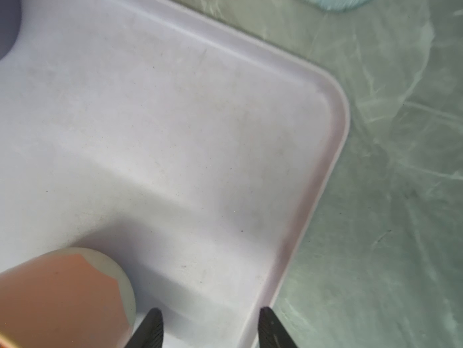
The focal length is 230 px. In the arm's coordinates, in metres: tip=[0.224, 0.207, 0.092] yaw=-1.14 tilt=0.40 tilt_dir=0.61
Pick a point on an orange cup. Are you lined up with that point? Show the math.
Orange cup: at (18, 309)
Where the gripper would land: (215, 253)
Offset right in the image ~ -0.080 m
Offset up in the image ~ 0.003 m
Image right, in the arm's axes = (cos(yaw), sin(yaw)) = (cos(-1.14), sin(-1.14)) = (0.418, -0.909)
Image up, in the arm's axes = (-sin(yaw), cos(yaw)) = (0.909, 0.418)
Move = offset right * image right + offset up * image up = -0.080 * (0.418, -0.909) + 0.003 * (0.909, 0.418) = (-0.031, 0.074) m
Goal = tip + move = (0.224, 0.207) + (-0.031, 0.074) = (0.193, 0.281) m
Distance to move = sqrt((-0.031)**2 + 0.074**2) = 0.080 m
Lined up (within 0.02 m)? 0.080 >= 0.02, so no
